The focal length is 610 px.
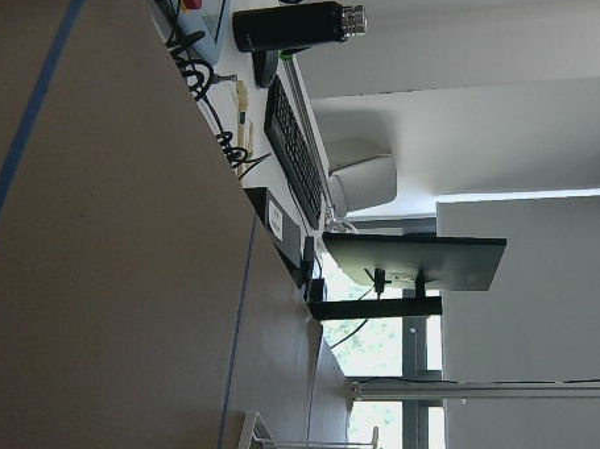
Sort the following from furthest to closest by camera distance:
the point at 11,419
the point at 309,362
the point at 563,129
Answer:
the point at 563,129 → the point at 309,362 → the point at 11,419

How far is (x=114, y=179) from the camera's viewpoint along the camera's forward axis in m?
0.49

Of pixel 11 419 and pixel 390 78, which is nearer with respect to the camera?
pixel 11 419

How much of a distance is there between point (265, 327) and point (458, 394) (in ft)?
2.42

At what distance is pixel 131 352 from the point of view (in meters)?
0.50

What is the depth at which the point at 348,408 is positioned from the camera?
1413 mm

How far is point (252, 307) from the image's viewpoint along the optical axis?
788 millimetres

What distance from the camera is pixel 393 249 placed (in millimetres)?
1088

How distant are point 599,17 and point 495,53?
41.3 centimetres

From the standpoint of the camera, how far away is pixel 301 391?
101.2cm

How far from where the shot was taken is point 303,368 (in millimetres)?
1029

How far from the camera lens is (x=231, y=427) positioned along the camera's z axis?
70.1 centimetres

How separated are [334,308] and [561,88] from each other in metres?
1.49

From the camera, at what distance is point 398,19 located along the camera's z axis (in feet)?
8.23

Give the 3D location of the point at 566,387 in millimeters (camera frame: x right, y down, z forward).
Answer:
(598, 367, 1325)

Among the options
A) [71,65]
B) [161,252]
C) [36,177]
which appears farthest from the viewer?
[161,252]

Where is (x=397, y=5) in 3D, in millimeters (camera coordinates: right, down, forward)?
(390, -871, 2461)

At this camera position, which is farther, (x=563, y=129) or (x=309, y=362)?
(x=563, y=129)

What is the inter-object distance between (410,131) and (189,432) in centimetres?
212.3

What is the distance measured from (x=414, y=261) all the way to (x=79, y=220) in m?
0.80

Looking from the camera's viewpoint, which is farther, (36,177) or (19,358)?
(36,177)

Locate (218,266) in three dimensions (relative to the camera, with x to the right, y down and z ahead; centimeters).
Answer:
(-9.0, 4.7, 68.7)

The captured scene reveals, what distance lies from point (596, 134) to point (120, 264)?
243.3 cm
